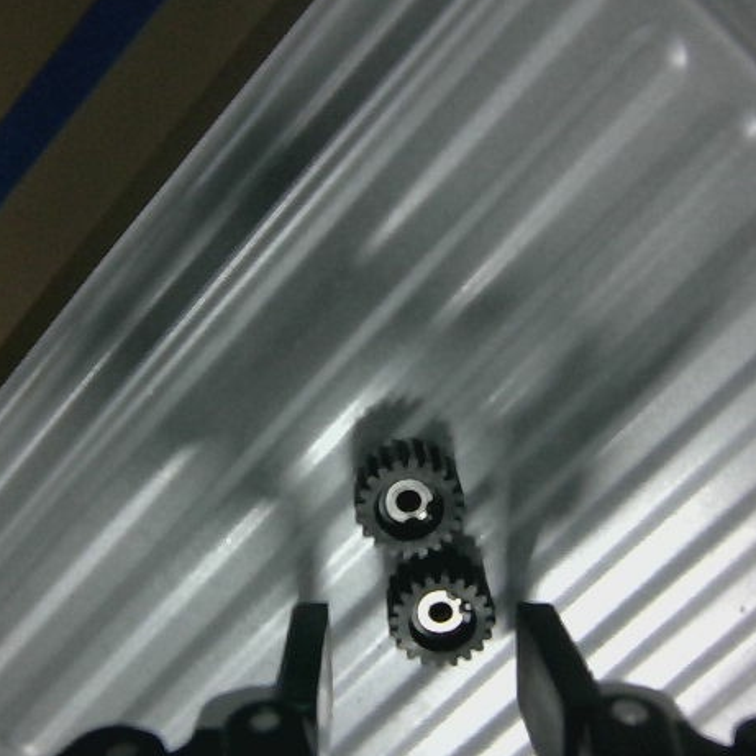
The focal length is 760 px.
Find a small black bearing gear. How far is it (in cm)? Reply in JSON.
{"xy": [407, 486], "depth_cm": 14.6}
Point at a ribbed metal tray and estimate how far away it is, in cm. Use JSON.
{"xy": [564, 223], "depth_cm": 14.4}
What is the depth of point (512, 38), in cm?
13.7
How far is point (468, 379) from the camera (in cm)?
15.1
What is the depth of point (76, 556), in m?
0.164
